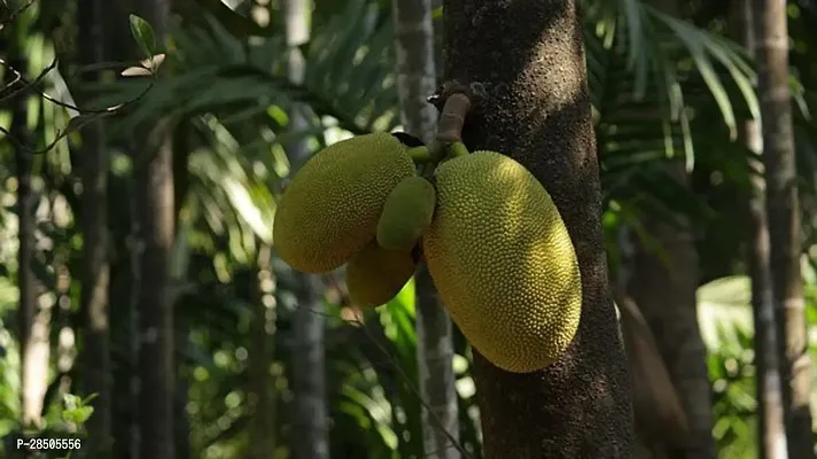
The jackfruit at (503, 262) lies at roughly 2.63 meters from the camera.
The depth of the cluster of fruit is 2.71 meters.
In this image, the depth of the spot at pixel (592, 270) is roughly 2.75 meters.
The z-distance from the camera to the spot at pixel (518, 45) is 2.74 meters.
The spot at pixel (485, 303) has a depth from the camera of 2.64 meters.
